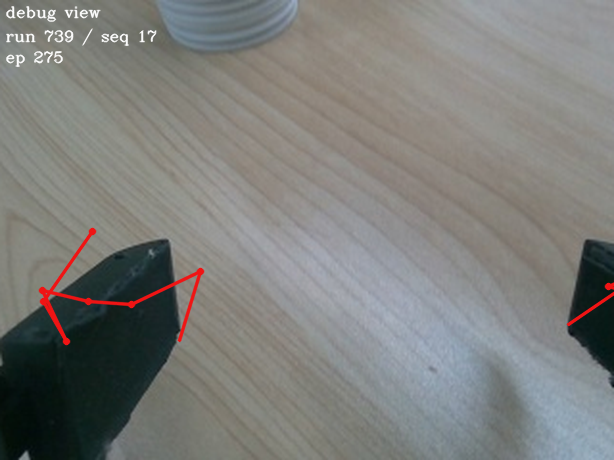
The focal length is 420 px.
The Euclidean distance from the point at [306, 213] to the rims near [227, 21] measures 11.0 cm.
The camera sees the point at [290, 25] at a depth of 22.1 cm.
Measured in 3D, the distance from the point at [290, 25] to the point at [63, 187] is 13.5 cm.
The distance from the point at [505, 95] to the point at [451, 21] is 5.8 cm.
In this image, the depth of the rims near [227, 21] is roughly 20.2 cm.
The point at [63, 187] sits 17.9 cm from the camera.
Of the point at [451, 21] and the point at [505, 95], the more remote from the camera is the point at [451, 21].
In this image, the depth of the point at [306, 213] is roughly 15.6 cm.
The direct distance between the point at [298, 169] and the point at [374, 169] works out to 3.1 cm.
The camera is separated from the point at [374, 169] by 16.3 cm.
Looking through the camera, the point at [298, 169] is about 16.8 cm away.
